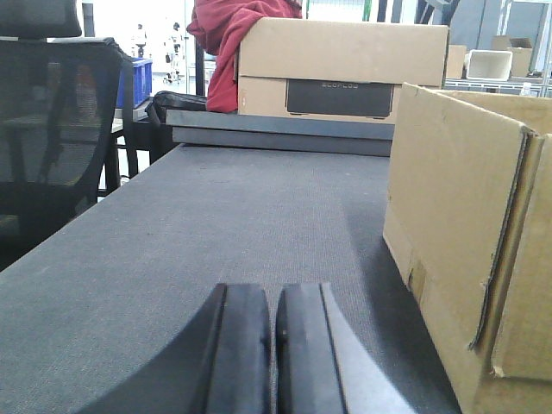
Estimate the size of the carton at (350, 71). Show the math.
True span ≈ 45.2 cm
Endpoints: (239, 66), (442, 76)
Apparent span = √((442 - 239)² + (76 - 66)²) = 203 px
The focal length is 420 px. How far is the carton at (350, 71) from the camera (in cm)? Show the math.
Distance from the camera = focal length · true span / apparent span = 420 · 45.2 / 203 = 93.5 cm
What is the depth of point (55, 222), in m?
1.068
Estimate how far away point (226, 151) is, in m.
0.965
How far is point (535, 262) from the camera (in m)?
0.240
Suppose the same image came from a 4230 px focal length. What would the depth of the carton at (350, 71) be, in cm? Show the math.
Distance from the camera = focal length · true span / apparent span = 4230 · 45.2 / 203 = 941.9 cm
